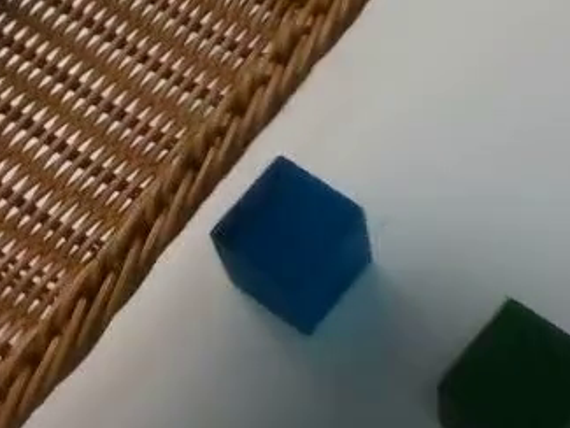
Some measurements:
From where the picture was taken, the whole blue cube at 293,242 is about 45.7cm away.
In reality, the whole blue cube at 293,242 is 6.7cm wide.
